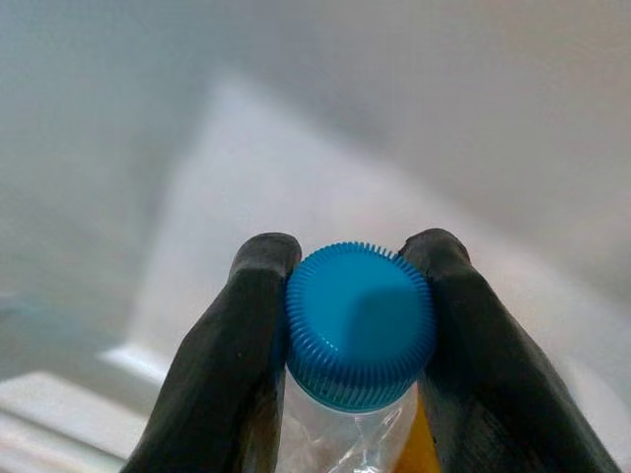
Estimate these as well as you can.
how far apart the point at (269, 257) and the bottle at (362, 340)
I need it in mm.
25 mm.
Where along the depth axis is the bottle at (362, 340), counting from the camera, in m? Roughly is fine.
0.07 m.
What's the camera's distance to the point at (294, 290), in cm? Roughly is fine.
7 cm.
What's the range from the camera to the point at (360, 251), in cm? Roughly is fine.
8 cm.
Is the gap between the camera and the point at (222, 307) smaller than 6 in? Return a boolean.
True
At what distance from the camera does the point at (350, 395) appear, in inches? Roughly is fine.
3 in.
